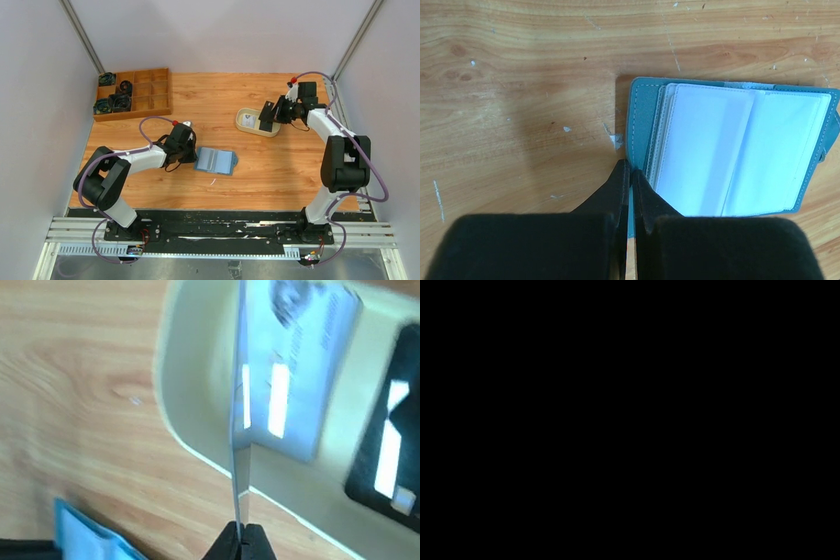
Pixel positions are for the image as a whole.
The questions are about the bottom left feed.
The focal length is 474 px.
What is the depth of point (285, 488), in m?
0.235
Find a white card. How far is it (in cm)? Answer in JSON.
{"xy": [298, 365], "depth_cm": 23.7}
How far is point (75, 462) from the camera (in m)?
0.392
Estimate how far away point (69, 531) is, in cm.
38.9
